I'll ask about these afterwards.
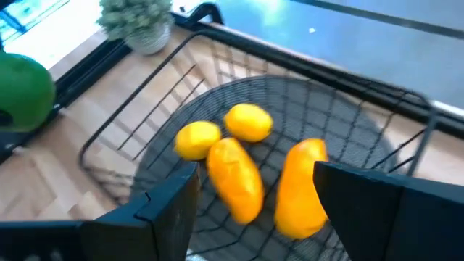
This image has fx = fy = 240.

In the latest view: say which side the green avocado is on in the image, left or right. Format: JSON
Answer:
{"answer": "left"}
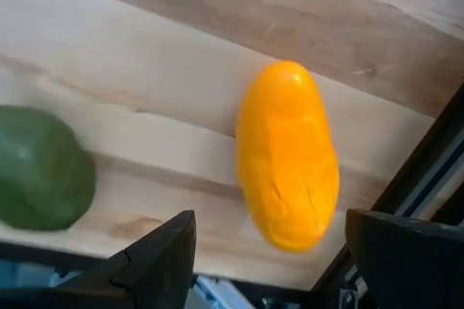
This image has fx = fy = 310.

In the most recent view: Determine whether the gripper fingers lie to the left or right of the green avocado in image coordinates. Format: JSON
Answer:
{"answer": "right"}
